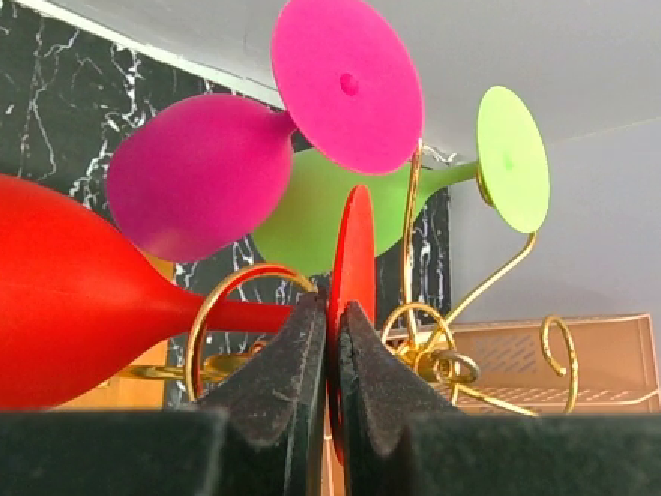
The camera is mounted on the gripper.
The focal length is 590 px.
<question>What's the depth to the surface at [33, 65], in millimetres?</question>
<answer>It's about 465 mm away.</answer>
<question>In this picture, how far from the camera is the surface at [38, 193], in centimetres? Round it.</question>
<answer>It's 17 cm away.</answer>
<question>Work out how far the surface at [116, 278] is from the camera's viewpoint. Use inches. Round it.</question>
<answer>6 in or so.</answer>
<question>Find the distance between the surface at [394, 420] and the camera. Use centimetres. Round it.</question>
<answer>Maybe 7 cm.</answer>
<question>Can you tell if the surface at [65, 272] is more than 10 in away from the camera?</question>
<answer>no</answer>
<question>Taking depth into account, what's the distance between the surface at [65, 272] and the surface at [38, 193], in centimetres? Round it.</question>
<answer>approx 3 cm</answer>
